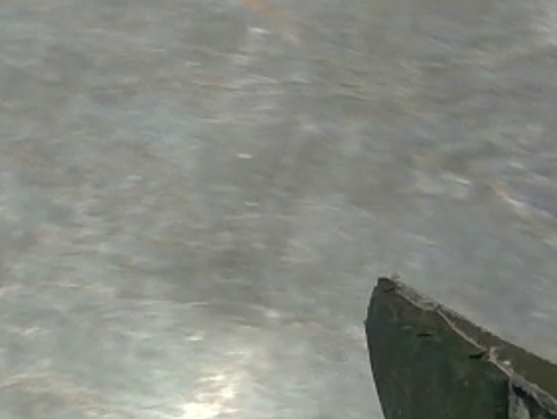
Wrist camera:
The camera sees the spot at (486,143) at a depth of 14.8in.
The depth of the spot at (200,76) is 16.6in.
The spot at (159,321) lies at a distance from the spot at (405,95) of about 6.6in.
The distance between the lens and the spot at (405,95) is 15.4in.
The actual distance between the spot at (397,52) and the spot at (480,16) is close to 1.6in.
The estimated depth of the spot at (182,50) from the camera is 16.9in.
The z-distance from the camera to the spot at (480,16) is 15.2in.
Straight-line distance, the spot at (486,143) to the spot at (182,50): 6.6in.
